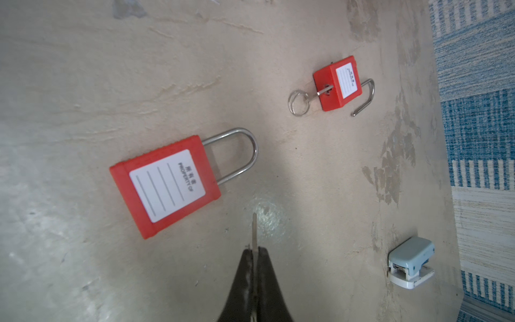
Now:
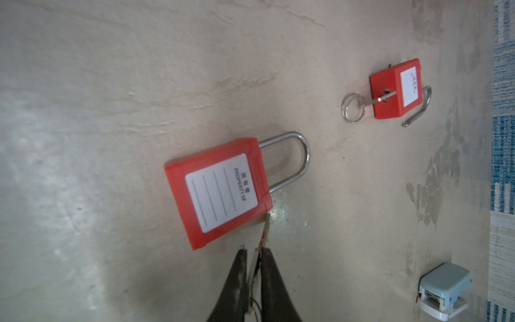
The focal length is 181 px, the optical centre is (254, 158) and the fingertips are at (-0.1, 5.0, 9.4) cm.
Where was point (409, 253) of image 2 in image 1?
[374, 231]
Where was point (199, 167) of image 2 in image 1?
[143, 164]
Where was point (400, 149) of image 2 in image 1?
[352, 137]
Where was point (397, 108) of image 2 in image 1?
[337, 99]
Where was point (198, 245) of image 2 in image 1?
[149, 235]
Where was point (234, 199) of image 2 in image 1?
[181, 190]
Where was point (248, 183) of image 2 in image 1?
[194, 175]
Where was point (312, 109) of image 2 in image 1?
[259, 107]
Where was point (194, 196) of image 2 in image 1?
[140, 190]
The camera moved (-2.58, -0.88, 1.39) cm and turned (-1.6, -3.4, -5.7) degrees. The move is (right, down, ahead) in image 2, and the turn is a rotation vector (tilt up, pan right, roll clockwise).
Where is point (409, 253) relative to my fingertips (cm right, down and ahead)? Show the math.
Same point in image 1: (374, 231)
Lens distortion: small
Without the rotation = (374, 231) rotated by (1.6, 3.4, 5.7) degrees = (381, 240)
Parallax in x = 381 - 409 = -28 px
Pixels from centre = 381 - 254 = 127 px
Depth = (focal length * move right - pixels from centre * move ahead) / parallax = (181 * (-2.58) - 127 * 1.39) / (-28) = (-466.98 - 176.53) / (-28) = -643.51 / (-28) = 23.0 cm
Right of the camera: about 19.7 cm
Down from the camera: about 11.3 cm
From the fingertips = (right, down, depth) - fingertips = (19.7, 11.3, 23.0) - (-0.1, 5.0, 9.4) = (19.8, 6.3, 13.6) cm
Between the fingers? no
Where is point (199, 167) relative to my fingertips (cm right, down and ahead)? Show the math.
Same point in image 1: (143, 164)
Lens distortion: small
Without the rotation = (143, 164) rotated by (1.6, 3.4, 5.7) degrees = (157, 149)
Parallax in x = 157 - 199 = -42 px
Pixels from centre = 157 - 254 = -97 px
Depth = (focal length * move right - pixels from centre * move ahead) / parallax = (181 * (-2.58) - (-97) * 1.39) / (-42) = (-466.98 - (-134.83)) / (-42) = -332.15 / (-42) = 7.9 cm
Right of the camera = (x - centre x) * depth / focal length = (199 - 254) * 7.9 / 181 = -2.4 cm
Down from the camera = (y - centre y) * depth / focal length = (167 - 158) * 7.9 / 181 = 0.4 cm
From the fingertips = (right, down, depth) - fingertips = (-2.4, 0.4, 7.9) - (-0.1, 5.0, 9.4) = (-2.3, -4.6, -1.5) cm
Between the fingers? no
